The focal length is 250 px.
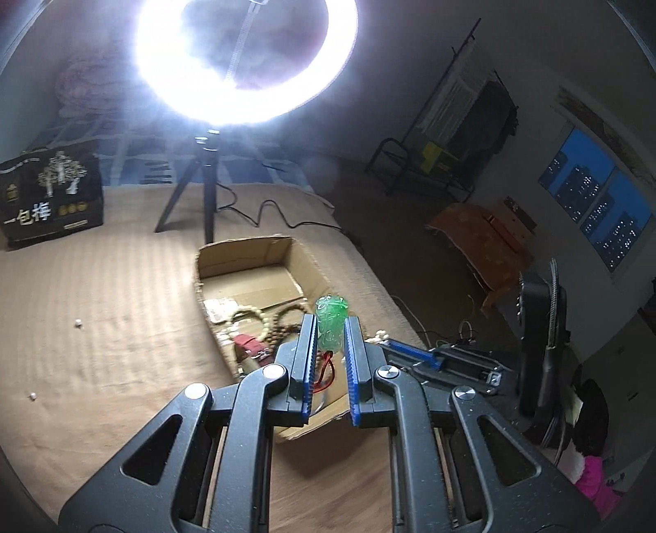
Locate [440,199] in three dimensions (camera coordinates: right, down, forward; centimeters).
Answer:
(121.7, -64.3, 250.2)

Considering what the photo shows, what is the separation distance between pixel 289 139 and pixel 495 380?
1848mm

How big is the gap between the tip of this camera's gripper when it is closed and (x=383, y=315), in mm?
353

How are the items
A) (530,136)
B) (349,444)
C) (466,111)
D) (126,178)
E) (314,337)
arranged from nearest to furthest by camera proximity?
(314,337) → (349,444) → (126,178) → (466,111) → (530,136)

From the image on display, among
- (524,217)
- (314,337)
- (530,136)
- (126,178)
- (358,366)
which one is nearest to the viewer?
(358,366)

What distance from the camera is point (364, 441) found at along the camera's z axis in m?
0.273

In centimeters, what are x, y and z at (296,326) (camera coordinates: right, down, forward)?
(-4.6, 9.6, 34.9)

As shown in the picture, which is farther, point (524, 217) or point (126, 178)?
point (524, 217)

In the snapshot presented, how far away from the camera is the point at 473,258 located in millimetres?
1447

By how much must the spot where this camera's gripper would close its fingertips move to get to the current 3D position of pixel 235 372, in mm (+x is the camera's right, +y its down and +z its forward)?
(-93, 78, 91)

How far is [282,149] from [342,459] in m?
0.901

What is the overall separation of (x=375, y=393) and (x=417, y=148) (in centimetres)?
206.6

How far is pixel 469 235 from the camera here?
1.479 metres

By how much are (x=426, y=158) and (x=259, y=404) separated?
2.232 m

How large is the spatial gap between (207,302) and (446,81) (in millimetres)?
1954

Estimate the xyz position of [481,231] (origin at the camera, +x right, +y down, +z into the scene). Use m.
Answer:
(1.007, -0.180, 1.443)

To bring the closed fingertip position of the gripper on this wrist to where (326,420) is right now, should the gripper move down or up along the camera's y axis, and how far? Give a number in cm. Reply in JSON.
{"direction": "down", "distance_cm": 13.0}

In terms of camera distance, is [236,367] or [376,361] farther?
[236,367]

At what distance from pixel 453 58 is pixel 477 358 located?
2.028 m

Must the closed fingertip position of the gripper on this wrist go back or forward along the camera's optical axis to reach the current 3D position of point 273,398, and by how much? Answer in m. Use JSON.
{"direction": "back", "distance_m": 0.061}

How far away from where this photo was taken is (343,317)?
117 millimetres

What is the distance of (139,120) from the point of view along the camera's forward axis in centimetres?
59.8

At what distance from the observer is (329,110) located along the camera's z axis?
5.258 feet

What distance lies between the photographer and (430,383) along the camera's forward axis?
0.498 feet

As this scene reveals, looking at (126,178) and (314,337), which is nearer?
(314,337)

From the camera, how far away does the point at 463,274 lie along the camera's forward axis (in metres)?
1.525

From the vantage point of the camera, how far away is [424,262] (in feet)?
4.579
